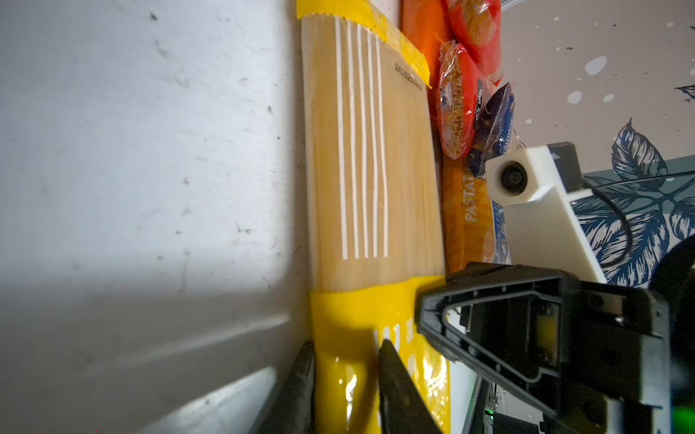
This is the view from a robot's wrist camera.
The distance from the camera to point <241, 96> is 8.4cm.
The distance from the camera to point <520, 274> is 13.1cm.
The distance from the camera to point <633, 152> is 46.3cm.
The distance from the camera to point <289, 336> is 9.4cm.
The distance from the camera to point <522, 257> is 17.0cm.
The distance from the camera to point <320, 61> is 9.9cm.
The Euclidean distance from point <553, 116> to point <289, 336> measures 69.1cm.
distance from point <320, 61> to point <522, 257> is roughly 17.4cm
